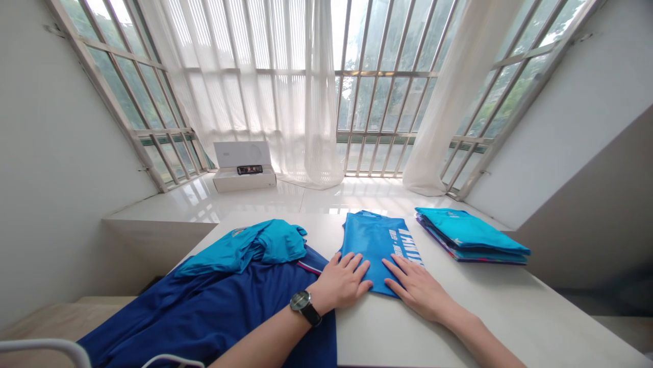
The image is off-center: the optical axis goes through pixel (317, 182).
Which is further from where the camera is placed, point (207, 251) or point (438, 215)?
point (438, 215)

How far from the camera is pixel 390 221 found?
0.587m

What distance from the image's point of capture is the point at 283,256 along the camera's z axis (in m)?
0.415

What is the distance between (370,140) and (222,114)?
1.003 m

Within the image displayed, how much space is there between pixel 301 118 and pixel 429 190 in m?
1.006

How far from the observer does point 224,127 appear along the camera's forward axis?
1064mm

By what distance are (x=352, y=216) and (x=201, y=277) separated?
480mm

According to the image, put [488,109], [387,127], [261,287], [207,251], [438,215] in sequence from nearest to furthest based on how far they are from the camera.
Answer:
[261,287] < [207,251] < [438,215] < [488,109] < [387,127]

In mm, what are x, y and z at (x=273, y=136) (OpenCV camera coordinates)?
(-310, -430, 1102)

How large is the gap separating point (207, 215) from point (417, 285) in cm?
164.5

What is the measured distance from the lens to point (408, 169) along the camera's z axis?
3.510ft

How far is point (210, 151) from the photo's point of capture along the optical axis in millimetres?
1175

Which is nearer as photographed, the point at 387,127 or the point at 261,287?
the point at 261,287

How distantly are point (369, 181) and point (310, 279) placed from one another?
1.042m

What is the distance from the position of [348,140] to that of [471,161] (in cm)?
70.7

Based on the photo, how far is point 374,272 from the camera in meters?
0.390

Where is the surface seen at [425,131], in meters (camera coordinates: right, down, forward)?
(0.645, -0.411, 0.948)

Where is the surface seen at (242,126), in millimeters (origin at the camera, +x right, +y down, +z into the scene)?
(-513, -503, 1069)

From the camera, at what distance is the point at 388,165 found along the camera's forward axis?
123.1cm

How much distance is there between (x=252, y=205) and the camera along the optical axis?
154.1 cm

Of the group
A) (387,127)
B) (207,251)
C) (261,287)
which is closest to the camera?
(261,287)

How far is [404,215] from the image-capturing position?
74.9cm

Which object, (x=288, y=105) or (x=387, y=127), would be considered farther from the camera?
(x=387, y=127)
